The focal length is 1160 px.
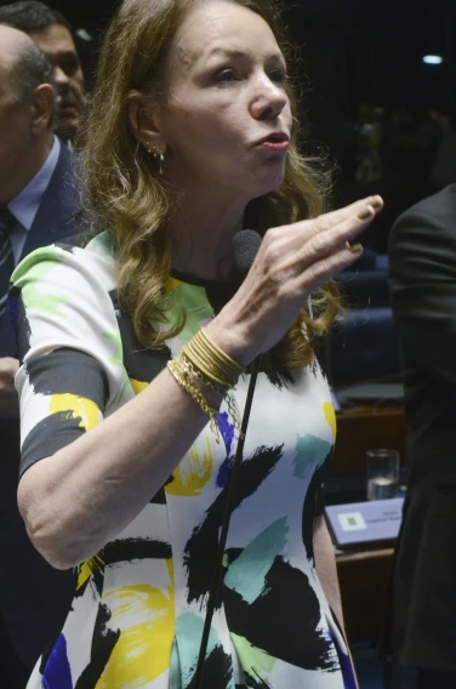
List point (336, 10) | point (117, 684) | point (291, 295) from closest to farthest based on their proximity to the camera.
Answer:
1. point (291, 295)
2. point (117, 684)
3. point (336, 10)

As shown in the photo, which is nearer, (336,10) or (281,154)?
(281,154)

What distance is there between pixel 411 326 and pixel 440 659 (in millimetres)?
633

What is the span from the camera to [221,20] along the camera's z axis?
137cm

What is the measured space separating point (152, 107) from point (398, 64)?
115 inches

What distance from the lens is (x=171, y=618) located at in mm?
1247

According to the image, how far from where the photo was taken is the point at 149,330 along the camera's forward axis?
1.29 m

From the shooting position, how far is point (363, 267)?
166 inches

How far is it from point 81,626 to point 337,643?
31 cm

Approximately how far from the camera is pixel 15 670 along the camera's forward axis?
217cm

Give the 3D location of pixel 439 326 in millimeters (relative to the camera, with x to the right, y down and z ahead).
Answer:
(395, -33, 2160)

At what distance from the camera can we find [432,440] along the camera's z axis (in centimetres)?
225

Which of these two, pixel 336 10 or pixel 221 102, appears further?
pixel 336 10

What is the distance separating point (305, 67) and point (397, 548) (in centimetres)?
192

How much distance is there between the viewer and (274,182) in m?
1.31

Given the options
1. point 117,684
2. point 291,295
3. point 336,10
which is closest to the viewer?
point 291,295

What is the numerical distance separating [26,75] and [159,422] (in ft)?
4.53

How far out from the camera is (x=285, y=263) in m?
1.04

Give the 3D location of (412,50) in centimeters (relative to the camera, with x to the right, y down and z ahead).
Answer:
(65, -104, 407)

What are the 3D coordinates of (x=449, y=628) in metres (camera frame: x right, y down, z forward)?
(0.42, 0.54, 2.20)

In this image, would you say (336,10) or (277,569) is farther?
(336,10)

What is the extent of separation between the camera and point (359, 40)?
3861 millimetres

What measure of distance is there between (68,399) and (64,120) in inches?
67.5
